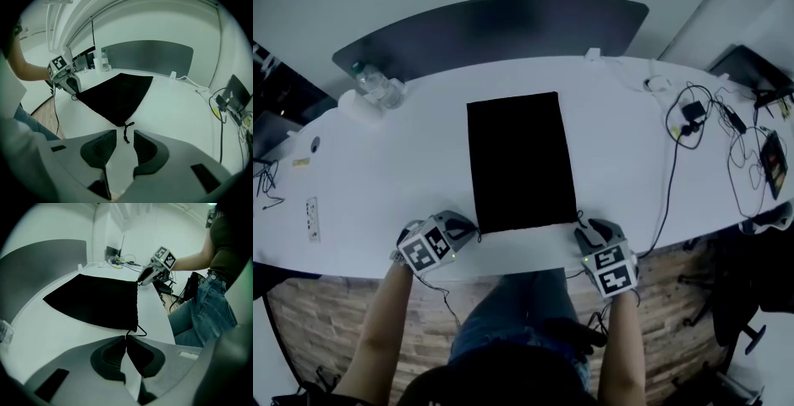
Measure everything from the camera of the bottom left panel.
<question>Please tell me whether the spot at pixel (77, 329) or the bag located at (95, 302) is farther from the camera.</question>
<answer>the bag located at (95, 302)</answer>
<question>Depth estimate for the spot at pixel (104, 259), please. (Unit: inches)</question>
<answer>29.7 inches</answer>
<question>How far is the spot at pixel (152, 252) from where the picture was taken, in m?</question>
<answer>1.282 metres</answer>
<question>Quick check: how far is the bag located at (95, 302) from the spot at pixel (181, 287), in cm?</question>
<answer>284.2 centimetres</answer>
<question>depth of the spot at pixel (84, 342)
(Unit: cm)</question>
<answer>9.0 centimetres</answer>
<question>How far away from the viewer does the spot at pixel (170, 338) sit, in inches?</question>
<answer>4.7 inches</answer>
